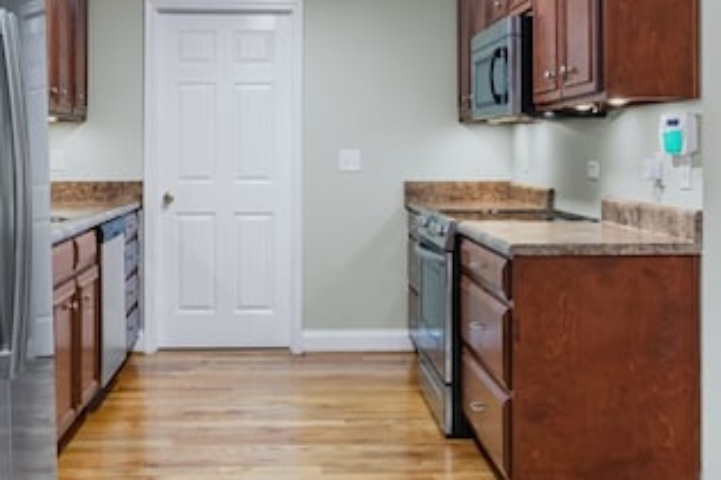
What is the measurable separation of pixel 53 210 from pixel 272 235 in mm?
1347

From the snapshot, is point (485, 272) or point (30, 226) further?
point (485, 272)

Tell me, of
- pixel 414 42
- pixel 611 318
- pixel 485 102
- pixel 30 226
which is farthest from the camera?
pixel 414 42

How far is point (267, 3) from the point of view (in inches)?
212

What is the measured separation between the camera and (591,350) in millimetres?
3062

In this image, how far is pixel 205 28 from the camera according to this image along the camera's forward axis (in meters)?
5.41

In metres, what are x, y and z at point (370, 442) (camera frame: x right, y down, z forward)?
(0.04, 0.81, 3.91)

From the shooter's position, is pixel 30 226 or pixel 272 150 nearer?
pixel 30 226

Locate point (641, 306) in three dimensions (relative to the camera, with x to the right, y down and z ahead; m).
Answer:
(0.88, 0.20, 3.05)

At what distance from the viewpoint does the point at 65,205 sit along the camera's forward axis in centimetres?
508

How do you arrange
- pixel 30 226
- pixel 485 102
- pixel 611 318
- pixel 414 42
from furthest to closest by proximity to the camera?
pixel 414 42, pixel 485 102, pixel 611 318, pixel 30 226

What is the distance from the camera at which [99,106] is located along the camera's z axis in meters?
5.36

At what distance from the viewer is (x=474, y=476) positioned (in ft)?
11.6

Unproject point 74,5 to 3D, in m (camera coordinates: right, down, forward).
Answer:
(-1.52, -1.24, 4.85)

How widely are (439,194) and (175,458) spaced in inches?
97.2

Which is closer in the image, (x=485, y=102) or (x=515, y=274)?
(x=515, y=274)

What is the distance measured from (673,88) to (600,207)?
113 centimetres

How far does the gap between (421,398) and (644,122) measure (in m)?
1.75

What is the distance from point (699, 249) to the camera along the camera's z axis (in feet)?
9.97

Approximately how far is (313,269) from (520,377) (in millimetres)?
2620

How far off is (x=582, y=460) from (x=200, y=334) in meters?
2.99

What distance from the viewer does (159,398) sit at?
456cm

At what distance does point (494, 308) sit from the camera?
3275 mm
